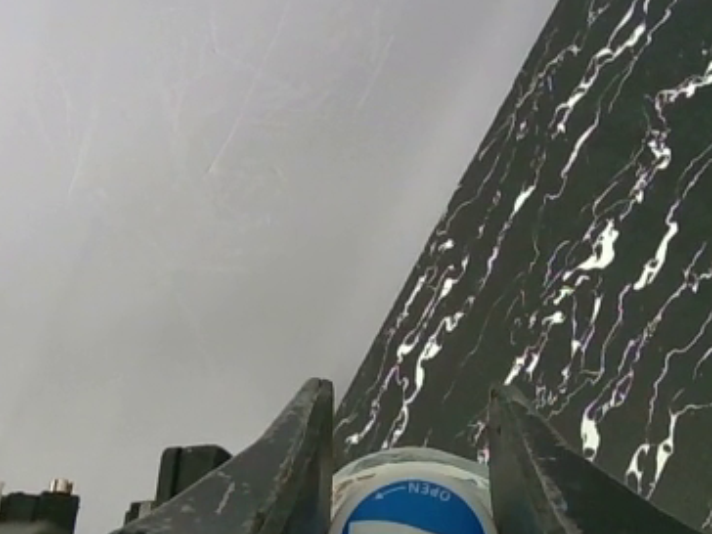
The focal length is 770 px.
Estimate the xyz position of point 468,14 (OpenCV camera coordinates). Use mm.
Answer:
(112, -249, 761)

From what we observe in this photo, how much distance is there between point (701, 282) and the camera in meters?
0.468

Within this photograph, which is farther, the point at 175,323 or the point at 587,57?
the point at 175,323

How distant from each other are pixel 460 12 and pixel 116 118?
0.340 metres

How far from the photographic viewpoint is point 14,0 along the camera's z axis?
2.127ft

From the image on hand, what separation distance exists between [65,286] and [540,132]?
17.95 inches

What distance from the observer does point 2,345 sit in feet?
2.394

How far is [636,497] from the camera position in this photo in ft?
0.283

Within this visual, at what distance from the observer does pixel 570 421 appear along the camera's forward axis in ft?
1.703

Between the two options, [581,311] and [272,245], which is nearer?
[581,311]

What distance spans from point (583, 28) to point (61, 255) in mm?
515

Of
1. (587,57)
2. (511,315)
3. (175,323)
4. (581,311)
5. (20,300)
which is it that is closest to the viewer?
(581,311)

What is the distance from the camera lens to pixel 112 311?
0.749m

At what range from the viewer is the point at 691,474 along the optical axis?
421 millimetres

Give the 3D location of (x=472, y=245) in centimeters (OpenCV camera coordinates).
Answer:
(10.9, -2.0, 70.6)

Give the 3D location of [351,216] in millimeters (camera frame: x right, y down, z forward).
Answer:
(-3, -51, 789)

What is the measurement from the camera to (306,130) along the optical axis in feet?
2.459

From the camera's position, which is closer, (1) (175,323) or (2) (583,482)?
(2) (583,482)

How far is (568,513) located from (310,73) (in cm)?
68.8

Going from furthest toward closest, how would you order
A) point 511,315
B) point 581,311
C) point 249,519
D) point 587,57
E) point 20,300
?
1. point 20,300
2. point 587,57
3. point 511,315
4. point 581,311
5. point 249,519

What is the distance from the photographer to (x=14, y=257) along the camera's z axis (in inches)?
27.92

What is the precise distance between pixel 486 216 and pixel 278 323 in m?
0.246

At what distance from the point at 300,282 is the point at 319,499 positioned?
68.1cm
